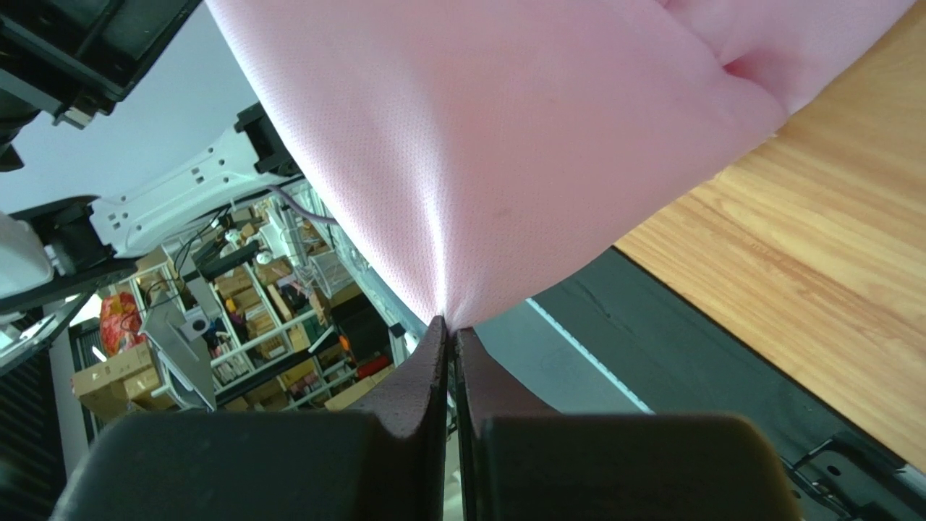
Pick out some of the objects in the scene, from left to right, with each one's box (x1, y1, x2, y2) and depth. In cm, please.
- cardboard box: [72, 342, 154, 422]; 369.2 cm
- red plastic bag: [100, 292, 147, 356]; 408.8 cm
- cardboard box: [123, 367, 176, 410]; 385.0 cm
- cardboard box: [255, 336, 286, 360]; 434.4 cm
- cardboard box: [279, 358, 316, 388]; 438.6 cm
- cardboard box: [287, 323, 312, 352]; 437.1 cm
- cardboard box: [317, 344, 344, 368]; 443.9 cm

